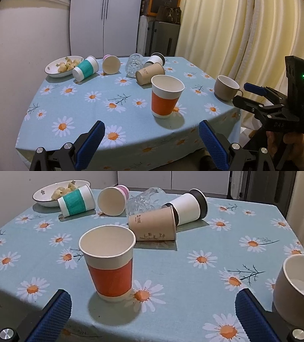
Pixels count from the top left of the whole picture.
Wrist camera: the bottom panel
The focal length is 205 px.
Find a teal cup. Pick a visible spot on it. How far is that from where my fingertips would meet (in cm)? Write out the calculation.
Where the fingertips would meet: pixel (153, 292), depth ≈ 12.9 cm
Teal cup: pixel (76, 204), depth ≈ 50.4 cm
Forward = object depth - fingertip depth = 50.4 - 12.9 = 37.5 cm
Right of the fingertips ≈ -19.7 cm
Down from the fingertips ≈ -11.8 cm
Total distance = √(forward² + right² + down²) = √(37.5² + (-19.7)² + (-11.8)²) = 44.0 cm
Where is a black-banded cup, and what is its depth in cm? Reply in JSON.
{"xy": [189, 208], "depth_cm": 44.5}
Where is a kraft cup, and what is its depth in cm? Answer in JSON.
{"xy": [154, 226], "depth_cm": 38.1}
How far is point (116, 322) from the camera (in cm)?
25.0
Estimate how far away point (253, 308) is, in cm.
8.7
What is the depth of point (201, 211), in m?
0.456
